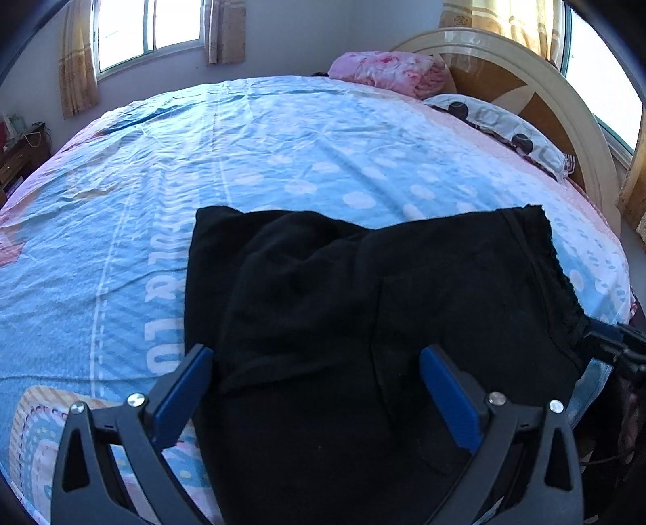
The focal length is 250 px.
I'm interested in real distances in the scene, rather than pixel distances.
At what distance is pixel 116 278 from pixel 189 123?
15.82 inches

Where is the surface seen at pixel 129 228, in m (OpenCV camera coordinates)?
(-0.182, -0.047, 0.188)

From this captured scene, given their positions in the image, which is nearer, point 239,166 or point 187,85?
point 239,166

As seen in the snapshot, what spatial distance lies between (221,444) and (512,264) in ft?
0.653

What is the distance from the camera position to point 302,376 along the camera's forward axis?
0.096 m

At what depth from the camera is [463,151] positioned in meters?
0.408

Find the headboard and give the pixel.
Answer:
(537,81)

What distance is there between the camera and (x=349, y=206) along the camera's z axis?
0.731 ft

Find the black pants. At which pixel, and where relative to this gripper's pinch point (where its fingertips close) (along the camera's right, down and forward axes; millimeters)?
(363, 322), offset (22, -14, -22)

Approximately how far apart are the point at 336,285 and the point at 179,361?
0.323 ft

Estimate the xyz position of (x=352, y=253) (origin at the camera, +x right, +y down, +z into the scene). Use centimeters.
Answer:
(1.9, -1.2, 12.7)

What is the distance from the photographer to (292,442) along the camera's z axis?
82 millimetres

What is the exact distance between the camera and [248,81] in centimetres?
87.3

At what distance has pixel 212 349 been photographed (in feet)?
0.350

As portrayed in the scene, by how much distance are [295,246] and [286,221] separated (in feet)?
0.065

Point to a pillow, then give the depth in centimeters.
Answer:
(504,129), 54.1 centimeters

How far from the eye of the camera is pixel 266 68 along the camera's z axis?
1.505 metres

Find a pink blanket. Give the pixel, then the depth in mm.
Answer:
(387, 71), 830 mm

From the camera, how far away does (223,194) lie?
0.227m

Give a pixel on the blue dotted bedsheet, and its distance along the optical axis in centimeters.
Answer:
[282, 152], 29.3 centimeters

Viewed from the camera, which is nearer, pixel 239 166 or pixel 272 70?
pixel 239 166

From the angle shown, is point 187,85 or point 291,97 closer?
point 291,97
